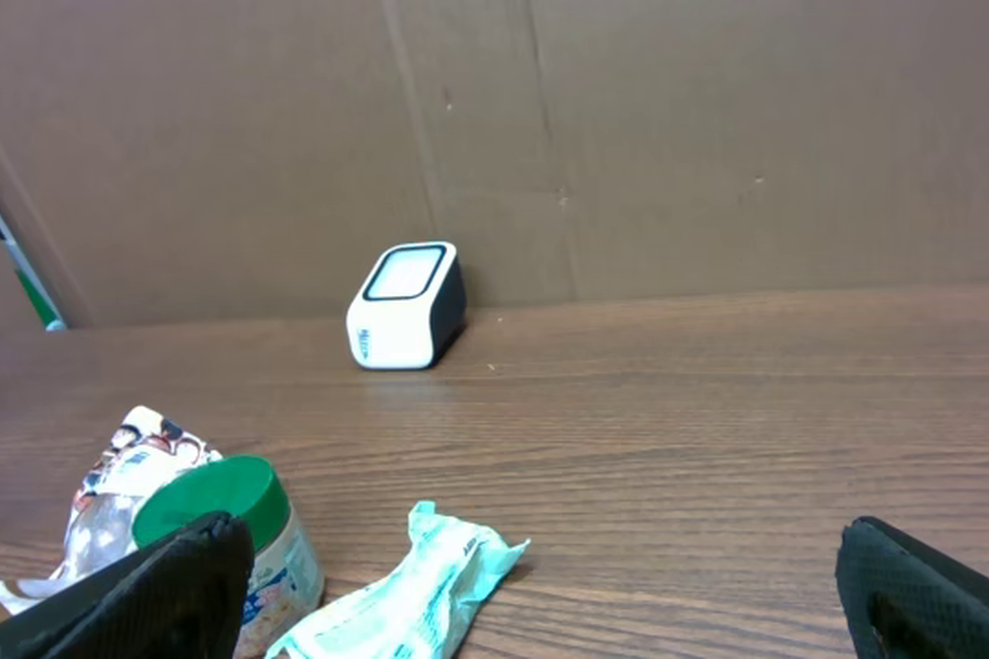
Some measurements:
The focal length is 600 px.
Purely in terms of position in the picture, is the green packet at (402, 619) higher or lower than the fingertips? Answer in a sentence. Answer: The green packet at (402, 619) is lower in the picture.
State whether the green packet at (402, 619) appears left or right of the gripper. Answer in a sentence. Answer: To reach the green packet at (402, 619), the hand has to go left.
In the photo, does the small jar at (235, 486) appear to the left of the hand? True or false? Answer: true
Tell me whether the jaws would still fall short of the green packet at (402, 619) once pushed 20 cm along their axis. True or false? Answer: false
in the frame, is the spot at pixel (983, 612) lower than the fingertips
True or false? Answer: True.
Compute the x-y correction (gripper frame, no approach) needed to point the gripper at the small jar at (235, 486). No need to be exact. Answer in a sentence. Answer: To line the gripper up with the small jar at (235, 486) in its own frame, it should move 0.16 m left and 0.13 m down.
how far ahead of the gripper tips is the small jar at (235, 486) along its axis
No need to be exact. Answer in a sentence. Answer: The forward offset of the small jar at (235, 486) from the gripper's fingertips along the gripper's pointing direction is 0.17 m.
